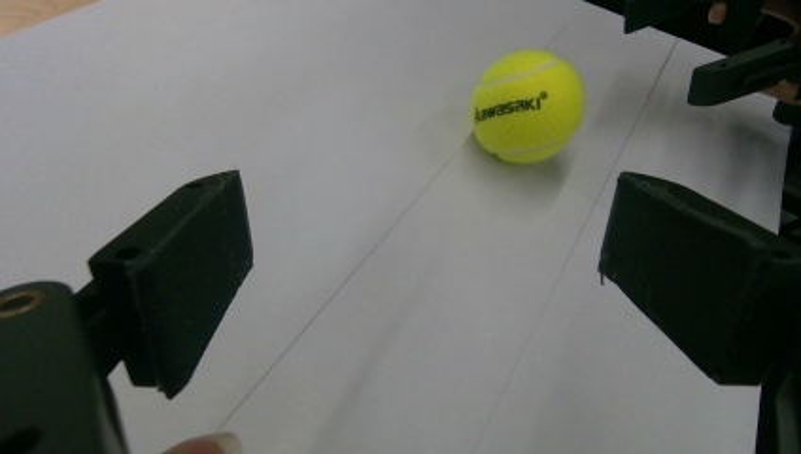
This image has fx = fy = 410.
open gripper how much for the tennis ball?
It measures about 6.1 centimeters.
